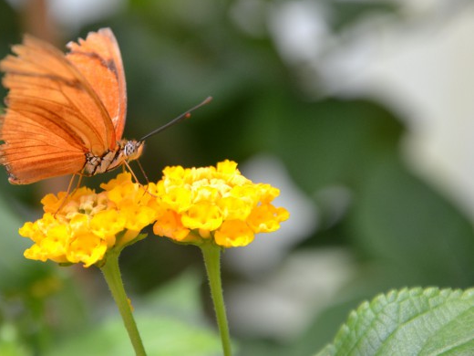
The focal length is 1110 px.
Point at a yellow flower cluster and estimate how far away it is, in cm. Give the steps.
Position in the image: (90, 222)
Edge pixels: (25, 251), (152, 198)
Size in pixels = sqrt((152 - 25)^2 + (251 - 198)^2) = 138 px
Actual size ≈ 2.9 cm
Depth = focal length * actual size / size in pixels = 1110 * 2.9 / 138 = 23.3 cm
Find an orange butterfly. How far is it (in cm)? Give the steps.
Position in the image: (65, 110)
Edge pixels: (10, 182), (116, 41)
Size in pixels = sqrt((116 - 10)^2 + (182 - 41)^2) = 176 px
Actual size ≈ 3.8 cm
Depth = focal length * actual size / size in pixels = 1110 * 3.8 / 176 = 24.0 cm
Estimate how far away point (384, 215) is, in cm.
46.9
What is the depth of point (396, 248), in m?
0.453
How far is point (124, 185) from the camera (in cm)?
24.3
